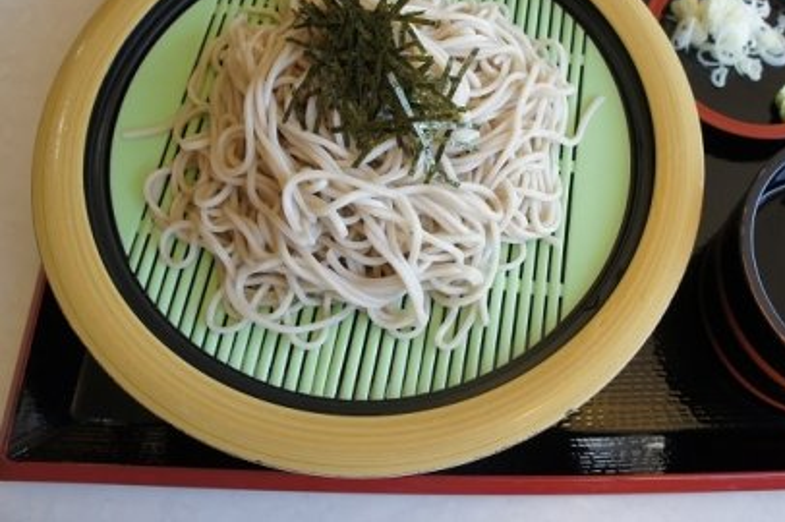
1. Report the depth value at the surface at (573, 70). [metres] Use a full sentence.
The distance from the camera to the surface at (573, 70) comes out to 0.410 meters.
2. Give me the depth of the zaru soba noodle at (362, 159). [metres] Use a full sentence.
The estimated depth of the zaru soba noodle at (362, 159) from the camera is 0.365 meters.
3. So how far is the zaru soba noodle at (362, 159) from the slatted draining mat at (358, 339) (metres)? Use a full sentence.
Between the zaru soba noodle at (362, 159) and the slatted draining mat at (358, 339), the distance is 0.059 meters.
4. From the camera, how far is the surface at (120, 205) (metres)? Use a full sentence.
The surface at (120, 205) lies at roughly 0.374 meters from the camera.
